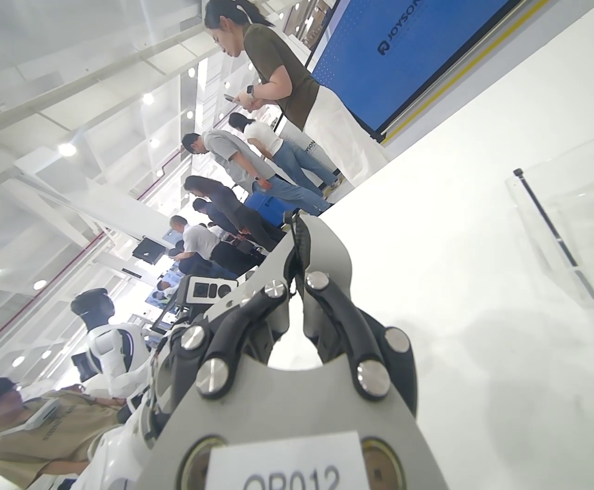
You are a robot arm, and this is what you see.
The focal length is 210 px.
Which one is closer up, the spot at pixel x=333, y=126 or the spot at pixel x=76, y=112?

spot at pixel x=333, y=126

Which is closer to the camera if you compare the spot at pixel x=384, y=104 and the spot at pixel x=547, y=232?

spot at pixel x=547, y=232

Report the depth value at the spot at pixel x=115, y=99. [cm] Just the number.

284.4

